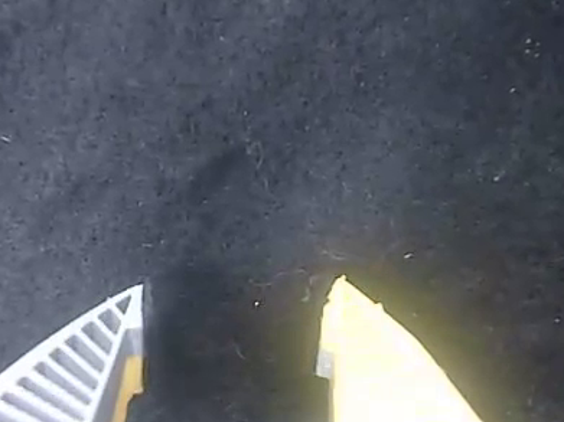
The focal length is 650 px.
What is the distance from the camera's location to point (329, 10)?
13.2cm

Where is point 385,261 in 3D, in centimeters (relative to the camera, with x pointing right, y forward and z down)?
(2.1, 13.5, 1.0)

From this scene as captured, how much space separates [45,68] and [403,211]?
77 millimetres

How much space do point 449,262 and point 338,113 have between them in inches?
1.47

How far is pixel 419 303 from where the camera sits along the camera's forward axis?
0.445ft

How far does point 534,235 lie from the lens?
0.137 m

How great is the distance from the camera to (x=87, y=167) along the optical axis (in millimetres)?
129

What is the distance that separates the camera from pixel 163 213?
130 millimetres

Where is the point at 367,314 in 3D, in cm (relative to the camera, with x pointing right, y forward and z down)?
(1.5, 11.5, 1.8)

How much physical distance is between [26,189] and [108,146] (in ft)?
0.062

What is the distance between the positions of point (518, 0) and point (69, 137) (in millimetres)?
94

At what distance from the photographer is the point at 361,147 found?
13.4cm

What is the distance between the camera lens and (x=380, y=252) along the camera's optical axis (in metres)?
0.135

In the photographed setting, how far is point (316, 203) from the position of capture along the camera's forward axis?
0.437 feet

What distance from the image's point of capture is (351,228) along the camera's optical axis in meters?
0.134

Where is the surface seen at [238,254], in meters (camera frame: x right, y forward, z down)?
(-0.009, 0.132, 0.009)

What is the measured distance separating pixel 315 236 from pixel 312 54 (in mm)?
37

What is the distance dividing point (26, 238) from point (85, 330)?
3.1 centimetres
